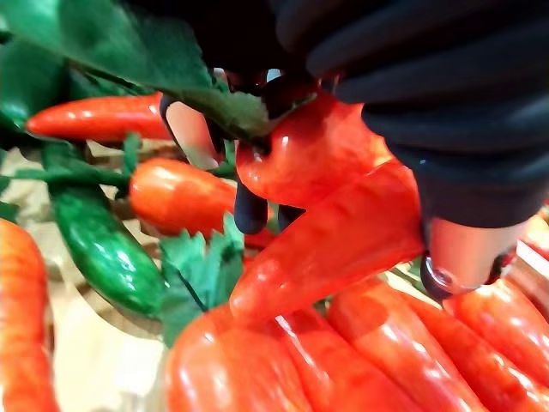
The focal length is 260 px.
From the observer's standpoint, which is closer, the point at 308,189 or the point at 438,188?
the point at 438,188

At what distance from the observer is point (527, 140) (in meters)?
0.04

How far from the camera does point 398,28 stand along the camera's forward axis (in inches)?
1.72

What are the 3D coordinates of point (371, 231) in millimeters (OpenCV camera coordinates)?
(26, 5, 76)

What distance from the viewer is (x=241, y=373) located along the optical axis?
7.6cm

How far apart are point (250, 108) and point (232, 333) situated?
69mm

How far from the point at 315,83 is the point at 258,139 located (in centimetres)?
2.4

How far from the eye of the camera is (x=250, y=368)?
0.255ft

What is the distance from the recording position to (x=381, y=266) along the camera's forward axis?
0.08 meters

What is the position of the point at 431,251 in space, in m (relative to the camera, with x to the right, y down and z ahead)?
(0.045, 0.011, 0.079)

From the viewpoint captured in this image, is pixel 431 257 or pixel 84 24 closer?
pixel 84 24

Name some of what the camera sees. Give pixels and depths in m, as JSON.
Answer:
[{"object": "carrot", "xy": [334, 233], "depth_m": 0.078}]

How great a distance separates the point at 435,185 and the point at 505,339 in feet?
0.35

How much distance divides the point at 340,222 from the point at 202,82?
0.175 feet

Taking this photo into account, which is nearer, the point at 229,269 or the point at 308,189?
the point at 308,189

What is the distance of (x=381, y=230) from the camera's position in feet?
0.25

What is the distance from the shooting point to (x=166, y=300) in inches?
3.97

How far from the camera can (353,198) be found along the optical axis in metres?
0.08
